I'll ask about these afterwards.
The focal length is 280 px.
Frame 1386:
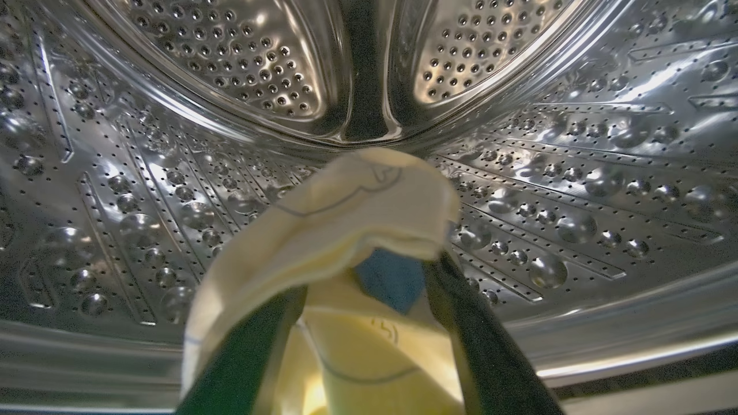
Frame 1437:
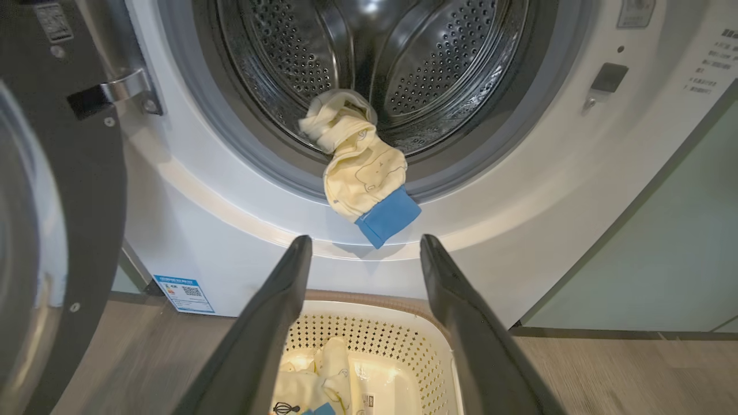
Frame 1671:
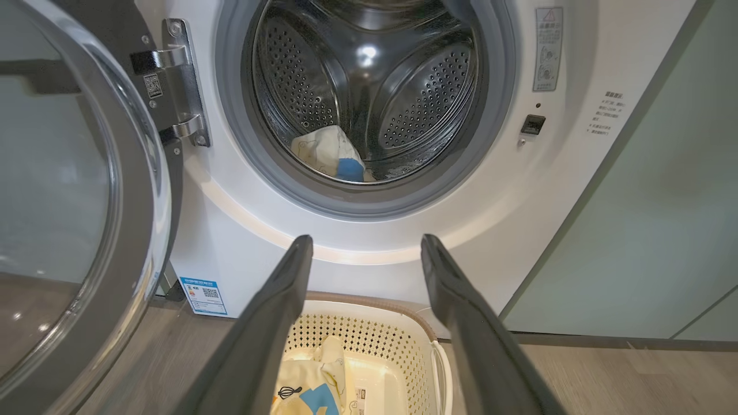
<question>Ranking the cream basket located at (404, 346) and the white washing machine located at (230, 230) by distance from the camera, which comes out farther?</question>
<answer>cream basket</answer>
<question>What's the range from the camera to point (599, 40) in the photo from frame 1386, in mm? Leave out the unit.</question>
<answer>216</answer>
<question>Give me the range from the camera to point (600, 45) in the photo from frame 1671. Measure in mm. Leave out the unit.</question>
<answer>261</answer>
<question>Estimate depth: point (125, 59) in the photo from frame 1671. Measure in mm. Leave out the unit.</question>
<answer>235</answer>
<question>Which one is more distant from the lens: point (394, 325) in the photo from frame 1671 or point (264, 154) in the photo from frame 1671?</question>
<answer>point (394, 325) in the photo from frame 1671</answer>
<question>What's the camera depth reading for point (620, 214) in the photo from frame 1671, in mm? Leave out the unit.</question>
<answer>381</answer>
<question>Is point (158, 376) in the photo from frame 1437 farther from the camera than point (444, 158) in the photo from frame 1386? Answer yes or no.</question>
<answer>Yes</answer>
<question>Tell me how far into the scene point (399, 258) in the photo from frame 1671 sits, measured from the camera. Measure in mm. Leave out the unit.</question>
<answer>458</answer>
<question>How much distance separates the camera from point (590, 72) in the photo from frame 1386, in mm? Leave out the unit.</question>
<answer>223</answer>
